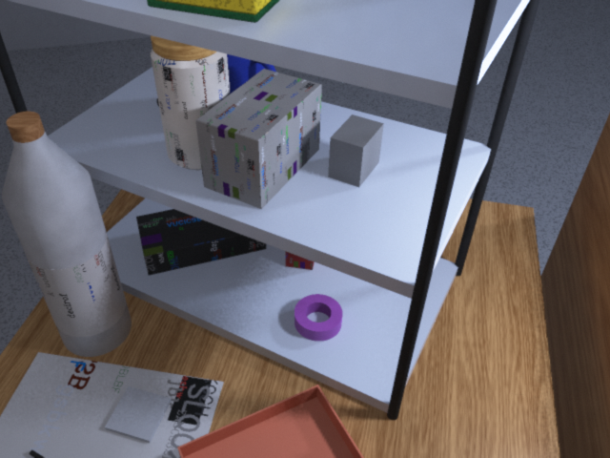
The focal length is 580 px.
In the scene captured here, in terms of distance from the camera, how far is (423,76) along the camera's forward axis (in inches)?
15.61

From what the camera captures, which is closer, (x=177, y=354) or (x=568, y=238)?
(x=177, y=354)

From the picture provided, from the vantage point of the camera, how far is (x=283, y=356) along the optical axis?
692mm

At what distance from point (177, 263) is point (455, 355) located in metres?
0.38

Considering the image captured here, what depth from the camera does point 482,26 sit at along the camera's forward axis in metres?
0.35

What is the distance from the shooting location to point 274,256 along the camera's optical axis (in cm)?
81.8

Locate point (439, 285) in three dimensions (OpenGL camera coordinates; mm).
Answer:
(179, -76, -782)

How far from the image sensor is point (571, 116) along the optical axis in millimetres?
2301

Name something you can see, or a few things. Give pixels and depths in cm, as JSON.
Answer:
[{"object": "tile", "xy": [138, 414], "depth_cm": 64.2}, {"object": "box", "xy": [259, 136], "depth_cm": 54.0}, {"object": "block", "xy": [355, 150], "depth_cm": 59.4}]

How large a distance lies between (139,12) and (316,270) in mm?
429

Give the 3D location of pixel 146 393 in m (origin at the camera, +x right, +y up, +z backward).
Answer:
(-0.183, -0.190, -0.662)

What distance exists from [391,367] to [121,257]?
0.40 meters

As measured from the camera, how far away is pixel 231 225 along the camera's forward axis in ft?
1.93

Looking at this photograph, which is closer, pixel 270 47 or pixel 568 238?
pixel 270 47

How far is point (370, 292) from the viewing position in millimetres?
771

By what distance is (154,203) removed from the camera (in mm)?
899

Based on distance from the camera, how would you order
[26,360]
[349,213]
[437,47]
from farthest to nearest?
[26,360], [349,213], [437,47]

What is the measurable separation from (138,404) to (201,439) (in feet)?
0.31
